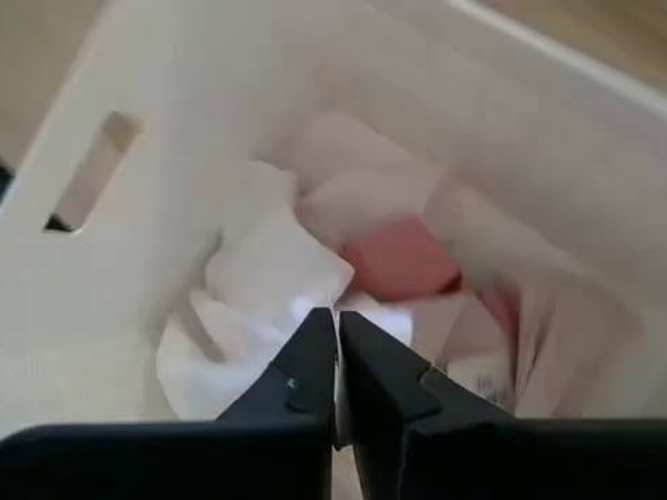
Question: Does the gap between the lens and the spot at column 275, row 182 exceed 67 centimetres? Write 1 for yes and 0 for no.
Answer: 0

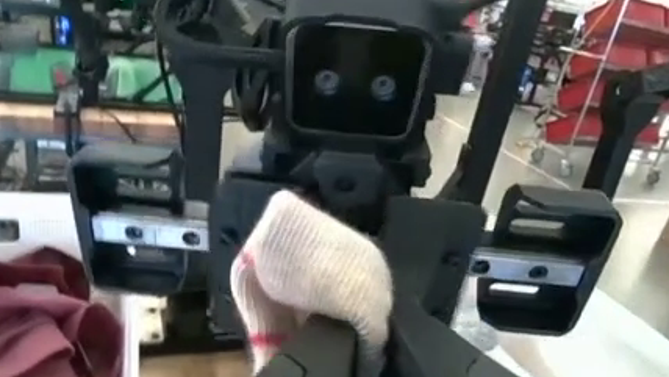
Question: Does the gap between the lens and the spot at column 552, row 138 exceed 300 centimetres? Write 1 for yes and 0 for no.
Answer: 1

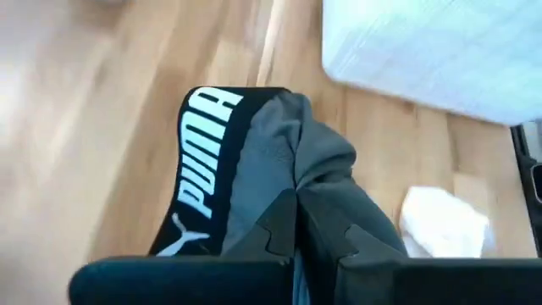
Question: Does the gap between the lens and the grey garment at pixel column 322, row 169 exceed 25 centimetres? Write 1 for yes and 0 for no.
Answer: 0

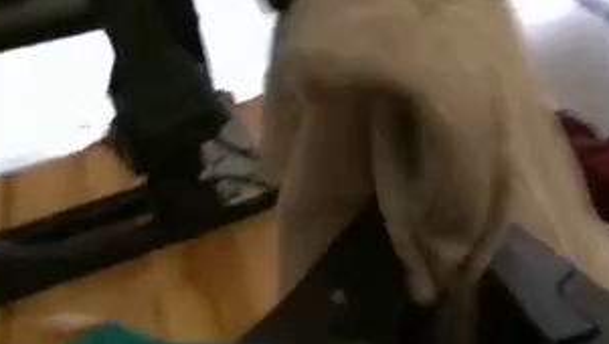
Question: Does the gap between the lens and the spot at column 193, row 312 exceed 40 centimetres? Write 1 for yes and 0 for no.
Answer: 1

